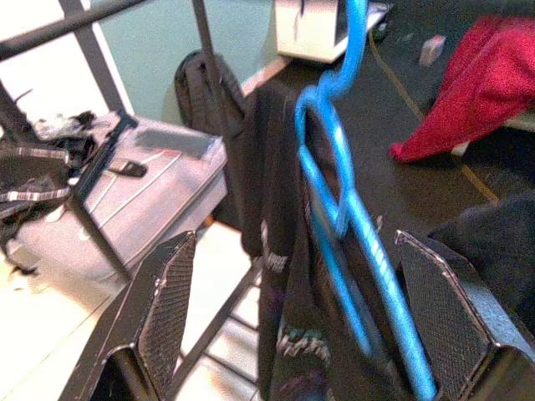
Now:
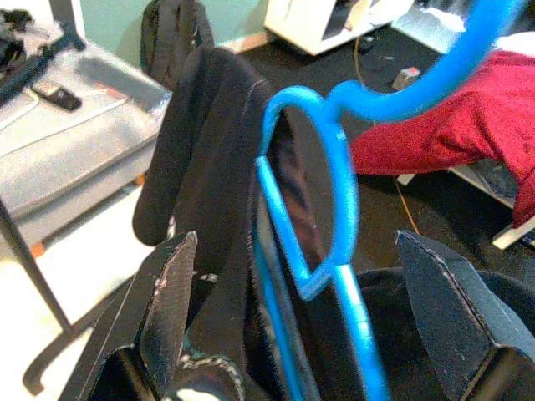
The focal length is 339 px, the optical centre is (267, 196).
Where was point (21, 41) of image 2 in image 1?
[92, 135]
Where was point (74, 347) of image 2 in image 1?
[194, 378]
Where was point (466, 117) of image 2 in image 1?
[505, 64]
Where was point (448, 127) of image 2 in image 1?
[488, 82]
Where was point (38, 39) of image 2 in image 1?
[103, 130]
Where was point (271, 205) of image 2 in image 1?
[310, 177]
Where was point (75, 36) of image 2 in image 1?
[128, 117]
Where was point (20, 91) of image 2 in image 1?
[101, 174]
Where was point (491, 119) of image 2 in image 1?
[533, 57]
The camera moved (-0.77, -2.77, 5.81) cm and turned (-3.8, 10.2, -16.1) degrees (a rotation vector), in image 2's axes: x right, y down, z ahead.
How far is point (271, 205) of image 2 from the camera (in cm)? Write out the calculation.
Match in image 1: (310, 177)
Lens distortion: small
Corrected for the turn = (310, 177) rotated by (3.8, -10.2, 16.1) degrees = (257, 159)
Disparity in y = 159 - 205 = -46 px
Pixels from centre = 159 - 196 = -37 px
Depth = (focal length × move down - pixels from centre × move ahead) / disparity = (339 × (-2.77) - (-37) × 5.81) / (-46) = (-939.03 - (-214.97)) / (-46) = -724.06 / (-46) = 15.7 cm
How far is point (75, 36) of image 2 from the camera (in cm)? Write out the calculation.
Match in image 1: (128, 117)
Lens distortion: small
Corrected for the turn = (128, 117) rotated by (3.8, -10.2, 16.1) degrees = (83, 36)
Disparity in x = 83 - 75 = 8 px, too small to triangulate
Depth by eye ≈ 89.9 cm
